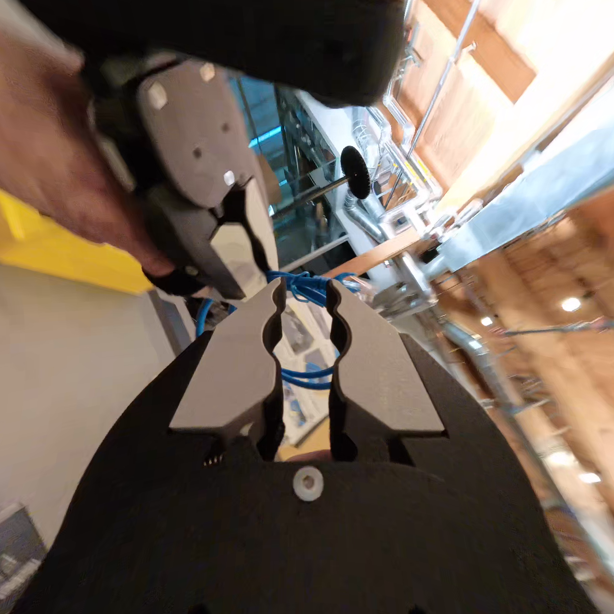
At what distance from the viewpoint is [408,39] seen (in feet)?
8.473

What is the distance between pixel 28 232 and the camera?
0.314 meters

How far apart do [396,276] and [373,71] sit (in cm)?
454.3

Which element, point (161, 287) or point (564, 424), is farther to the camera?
point (564, 424)

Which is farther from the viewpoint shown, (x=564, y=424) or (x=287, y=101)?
(x=287, y=101)

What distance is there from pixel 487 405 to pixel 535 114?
3.276 m

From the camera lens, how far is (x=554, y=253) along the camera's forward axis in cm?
251.3

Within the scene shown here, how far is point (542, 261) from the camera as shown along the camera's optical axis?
2.669 m

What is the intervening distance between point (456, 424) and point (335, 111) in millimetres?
4324

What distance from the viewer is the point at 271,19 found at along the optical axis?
6.8 cm

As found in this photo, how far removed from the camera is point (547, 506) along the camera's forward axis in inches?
167.99

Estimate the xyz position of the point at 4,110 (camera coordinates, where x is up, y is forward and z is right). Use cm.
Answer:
(6.6, 8.6, -10.1)

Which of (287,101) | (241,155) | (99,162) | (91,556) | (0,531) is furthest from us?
(287,101)

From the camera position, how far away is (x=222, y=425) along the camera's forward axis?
0.207 ft

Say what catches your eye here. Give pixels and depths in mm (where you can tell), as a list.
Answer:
- yellow bin (66, 252): 358 mm
- blue cord (305, 287)

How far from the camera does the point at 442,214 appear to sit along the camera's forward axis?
237.6cm

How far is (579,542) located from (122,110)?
247.30 inches

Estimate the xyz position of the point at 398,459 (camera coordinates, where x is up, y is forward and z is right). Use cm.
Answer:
(-3.7, 6.2, 2.2)
